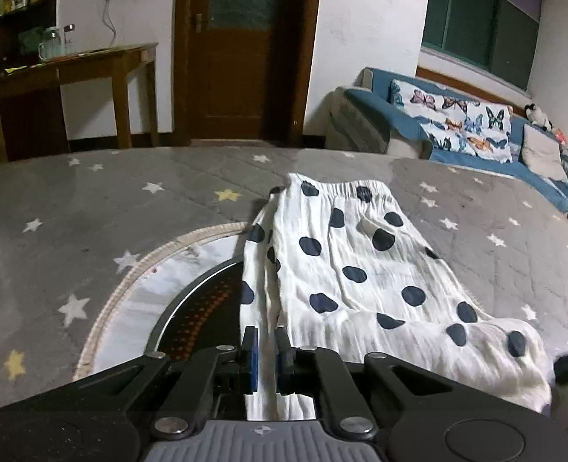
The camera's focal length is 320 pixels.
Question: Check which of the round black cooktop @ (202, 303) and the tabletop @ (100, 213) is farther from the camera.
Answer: tabletop

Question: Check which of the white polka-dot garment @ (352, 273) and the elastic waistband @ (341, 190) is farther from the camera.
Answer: elastic waistband

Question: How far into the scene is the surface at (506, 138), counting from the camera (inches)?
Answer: 77.4

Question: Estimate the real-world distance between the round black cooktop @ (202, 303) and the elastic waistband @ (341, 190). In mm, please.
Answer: 175

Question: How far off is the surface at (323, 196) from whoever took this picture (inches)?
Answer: 11.6

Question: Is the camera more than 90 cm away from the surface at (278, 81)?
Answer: Yes.

